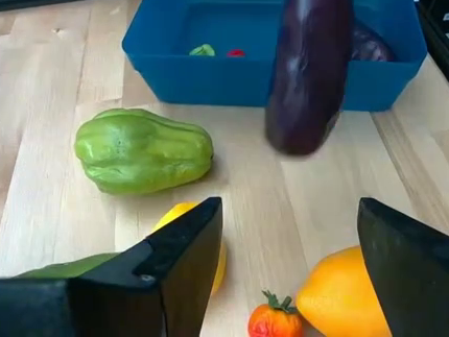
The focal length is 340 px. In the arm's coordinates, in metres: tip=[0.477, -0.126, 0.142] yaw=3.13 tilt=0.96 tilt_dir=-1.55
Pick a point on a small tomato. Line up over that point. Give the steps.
Small tomato: at (276, 319)
Where the gripper would land: (289, 303)
Offset right in the picture ≈ -0.009 m
Offset up in the picture ≈ -0.013 m
Picture right, in the arm's axes = (cos(yaw), sin(yaw)) = (cos(3.13), sin(3.13)) = (-1.000, 0.012)
Picture up, in the arm's axes = (-sin(yaw), cos(yaw)) = (-0.012, -1.000)
Move = offset right × picture right + offset up × picture up = -0.009 × (-1.000, 0.012) + (-0.013) × (-0.012, -1.000) = (0.009, 0.013) m
Goal = tip + move = (0.477, -0.126) + (0.009, 0.013) = (0.486, -0.113) m
Distance to move = √(0.009² + 0.013²) = 0.016 m
Already lined up (within 0.02 m)? 0.016 < 0.02, so yes
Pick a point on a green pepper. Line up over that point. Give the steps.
Green pepper: at (143, 149)
Where the gripper would land: (289, 303)
Offset right in the picture ≈ -0.103 m
Offset up in the picture ≈ 0.096 m
Picture right, in the arm's axes = (cos(yaw), sin(yaw)) = (cos(3.13), sin(3.13)) = (-1.000, 0.012)
Picture up, in the arm's axes = (-sin(yaw), cos(yaw)) = (-0.012, -1.000)
Move = offset right × picture right + offset up × picture up = -0.103 × (-1.000, 0.012) + 0.096 × (-0.012, -1.000) = (0.102, -0.097) m
Goal = tip + move = (0.477, -0.126) + (0.102, -0.097) = (0.579, -0.223) m
Distance to move = √(0.102² + (-0.097)²) = 0.141 m
Already lined up (within 0.02 m)? 0.141 ≥ 0.02, so no
